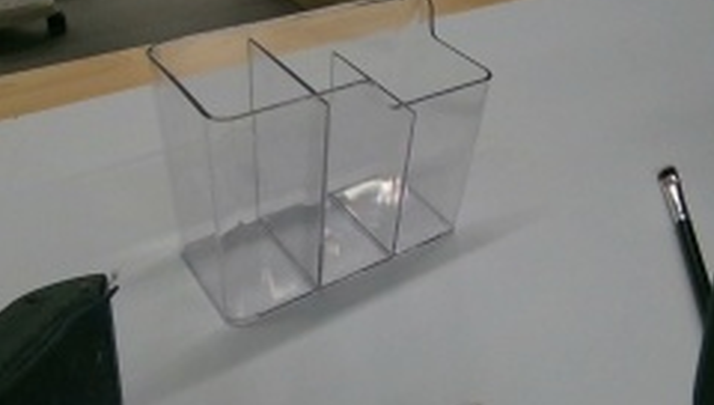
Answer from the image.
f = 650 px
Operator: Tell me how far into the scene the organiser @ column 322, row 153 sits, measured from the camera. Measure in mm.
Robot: 239 mm
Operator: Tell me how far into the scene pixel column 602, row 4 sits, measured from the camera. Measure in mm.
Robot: 581 mm
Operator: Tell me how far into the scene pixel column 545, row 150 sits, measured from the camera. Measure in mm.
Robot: 393 mm
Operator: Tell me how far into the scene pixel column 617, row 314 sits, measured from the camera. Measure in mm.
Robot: 291 mm
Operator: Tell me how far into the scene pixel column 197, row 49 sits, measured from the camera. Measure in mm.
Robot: 251 mm
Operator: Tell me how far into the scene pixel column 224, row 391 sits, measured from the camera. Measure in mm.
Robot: 244 mm
